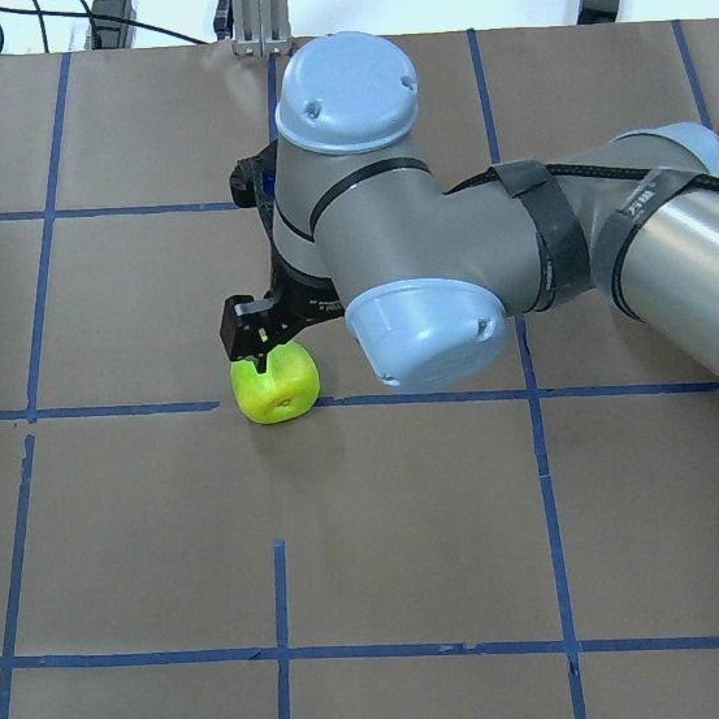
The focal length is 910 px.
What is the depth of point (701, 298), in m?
0.407
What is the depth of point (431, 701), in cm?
76.4
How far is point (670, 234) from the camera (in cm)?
42.9
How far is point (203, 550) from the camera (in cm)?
82.7
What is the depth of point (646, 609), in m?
0.782
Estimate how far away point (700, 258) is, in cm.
41.2
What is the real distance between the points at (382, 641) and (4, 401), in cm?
43.3
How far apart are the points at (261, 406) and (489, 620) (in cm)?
27.5
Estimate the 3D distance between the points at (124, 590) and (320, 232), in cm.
43.1
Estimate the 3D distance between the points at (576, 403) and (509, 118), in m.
0.350
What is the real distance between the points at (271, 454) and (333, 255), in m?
0.385
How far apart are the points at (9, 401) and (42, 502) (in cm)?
11.6
